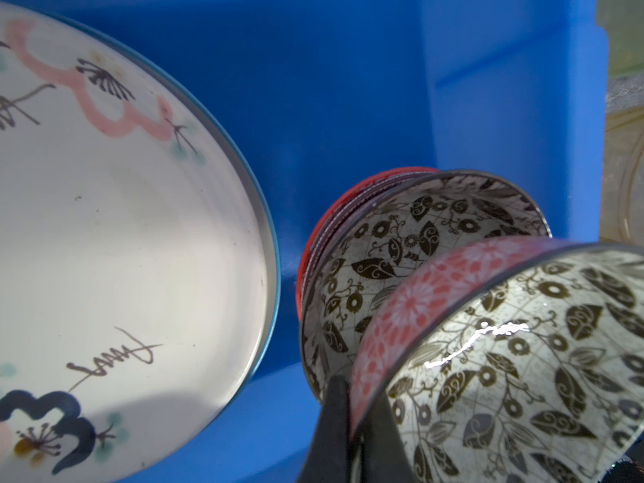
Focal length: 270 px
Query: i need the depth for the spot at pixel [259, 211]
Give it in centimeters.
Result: Its depth is about 13.2 centimeters.
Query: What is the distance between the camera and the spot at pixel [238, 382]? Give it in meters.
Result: The camera is 0.147 meters from the spot at pixel [238, 382].
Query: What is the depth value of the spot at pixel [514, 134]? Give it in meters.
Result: Roughly 0.121 meters from the viewpoint.
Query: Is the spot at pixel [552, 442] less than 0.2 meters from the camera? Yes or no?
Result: yes
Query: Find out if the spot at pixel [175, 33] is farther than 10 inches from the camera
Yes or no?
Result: no
